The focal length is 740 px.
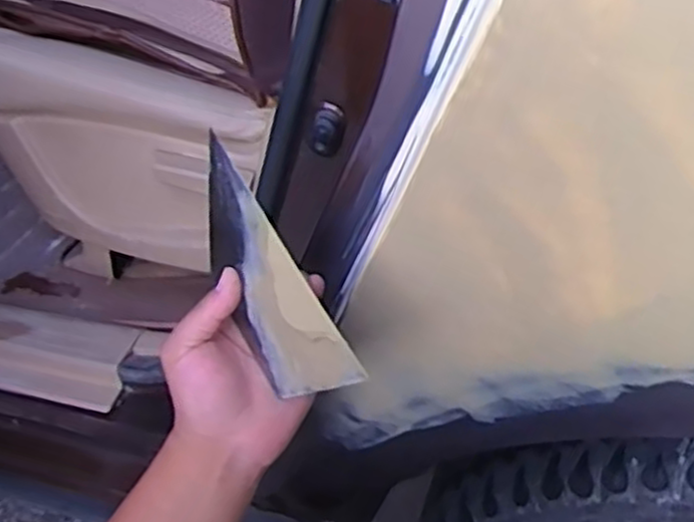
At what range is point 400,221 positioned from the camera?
434 mm

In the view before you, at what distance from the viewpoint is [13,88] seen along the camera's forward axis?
84.9 cm

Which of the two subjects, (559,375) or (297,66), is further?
(297,66)

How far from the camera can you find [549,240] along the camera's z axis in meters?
0.402

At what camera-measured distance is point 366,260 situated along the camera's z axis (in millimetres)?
470

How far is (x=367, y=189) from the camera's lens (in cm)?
46.3

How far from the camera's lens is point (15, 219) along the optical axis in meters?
1.220

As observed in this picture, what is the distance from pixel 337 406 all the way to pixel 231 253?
145mm

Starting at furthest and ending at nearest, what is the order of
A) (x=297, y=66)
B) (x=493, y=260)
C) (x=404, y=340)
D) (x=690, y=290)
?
(x=297, y=66) → (x=404, y=340) → (x=493, y=260) → (x=690, y=290)

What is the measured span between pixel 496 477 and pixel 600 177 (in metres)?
0.336

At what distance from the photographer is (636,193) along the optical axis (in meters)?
0.370

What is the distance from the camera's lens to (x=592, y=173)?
0.373 meters

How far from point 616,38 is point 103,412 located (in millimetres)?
735

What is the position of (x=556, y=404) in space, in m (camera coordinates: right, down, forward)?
(0.130, 0.089, 0.460)

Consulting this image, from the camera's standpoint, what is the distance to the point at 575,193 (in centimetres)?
38.1

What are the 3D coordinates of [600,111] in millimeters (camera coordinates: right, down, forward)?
(121, -71, 354)

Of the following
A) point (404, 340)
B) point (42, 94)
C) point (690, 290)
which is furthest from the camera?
point (42, 94)

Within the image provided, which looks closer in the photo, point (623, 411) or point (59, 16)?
point (623, 411)

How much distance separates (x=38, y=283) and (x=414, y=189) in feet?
2.710

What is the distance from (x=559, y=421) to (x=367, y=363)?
0.130 m

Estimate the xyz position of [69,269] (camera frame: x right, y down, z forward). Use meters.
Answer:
(-0.402, 0.012, 1.074)

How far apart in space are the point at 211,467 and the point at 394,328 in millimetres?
144

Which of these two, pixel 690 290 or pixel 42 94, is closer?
pixel 690 290
